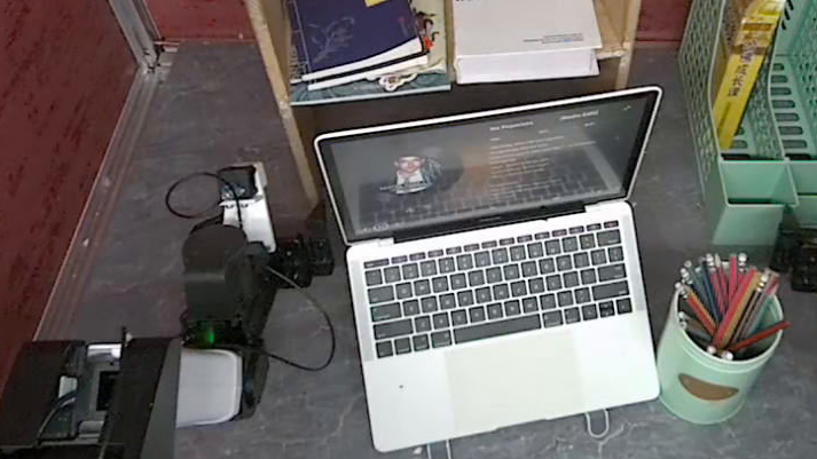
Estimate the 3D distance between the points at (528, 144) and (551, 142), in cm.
2.1
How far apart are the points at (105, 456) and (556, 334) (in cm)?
51.4
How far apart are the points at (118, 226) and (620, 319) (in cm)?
63.6
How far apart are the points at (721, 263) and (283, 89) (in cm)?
48.5
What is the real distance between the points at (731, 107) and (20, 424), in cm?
81.8
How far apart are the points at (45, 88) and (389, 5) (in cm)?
43.8
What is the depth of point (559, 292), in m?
0.882
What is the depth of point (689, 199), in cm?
106.7
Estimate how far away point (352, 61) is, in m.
0.883
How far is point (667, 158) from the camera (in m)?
1.113
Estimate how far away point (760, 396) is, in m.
0.901
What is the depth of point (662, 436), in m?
0.873
